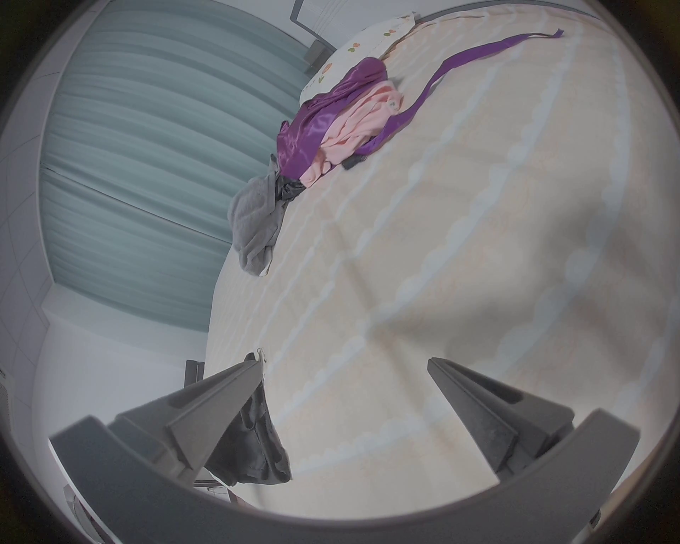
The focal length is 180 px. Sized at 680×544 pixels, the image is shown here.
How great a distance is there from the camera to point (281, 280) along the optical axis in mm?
317

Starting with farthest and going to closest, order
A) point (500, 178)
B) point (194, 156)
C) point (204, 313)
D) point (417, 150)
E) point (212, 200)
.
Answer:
point (204, 313) → point (212, 200) → point (194, 156) → point (417, 150) → point (500, 178)

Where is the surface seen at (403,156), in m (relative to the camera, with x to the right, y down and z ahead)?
(0.070, -0.128, 0.179)

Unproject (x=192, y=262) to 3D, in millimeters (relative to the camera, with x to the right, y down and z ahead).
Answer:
(-1476, -97, 1532)

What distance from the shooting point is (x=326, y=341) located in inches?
7.31

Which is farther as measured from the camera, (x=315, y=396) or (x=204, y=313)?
(x=204, y=313)

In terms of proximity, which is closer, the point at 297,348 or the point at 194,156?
the point at 297,348

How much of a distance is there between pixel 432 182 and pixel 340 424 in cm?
23.2

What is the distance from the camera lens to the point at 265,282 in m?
0.38

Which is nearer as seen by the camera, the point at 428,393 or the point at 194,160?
the point at 428,393

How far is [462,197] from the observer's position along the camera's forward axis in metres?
0.12

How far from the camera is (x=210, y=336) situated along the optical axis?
928 mm

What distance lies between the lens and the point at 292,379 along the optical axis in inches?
8.37

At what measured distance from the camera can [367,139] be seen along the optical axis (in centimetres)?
22.5

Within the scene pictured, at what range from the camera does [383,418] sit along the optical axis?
0.11m

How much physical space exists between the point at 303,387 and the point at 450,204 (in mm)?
239

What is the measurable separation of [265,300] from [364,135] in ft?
1.09

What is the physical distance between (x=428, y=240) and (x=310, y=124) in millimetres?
279

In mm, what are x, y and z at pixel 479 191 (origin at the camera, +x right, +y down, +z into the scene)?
(102, -59, 109)

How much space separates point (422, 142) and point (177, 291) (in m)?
2.49

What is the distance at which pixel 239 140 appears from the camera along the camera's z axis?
105.4 cm

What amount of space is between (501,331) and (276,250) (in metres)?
0.40

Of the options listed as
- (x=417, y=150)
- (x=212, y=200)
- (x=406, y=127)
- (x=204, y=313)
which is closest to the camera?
(x=417, y=150)
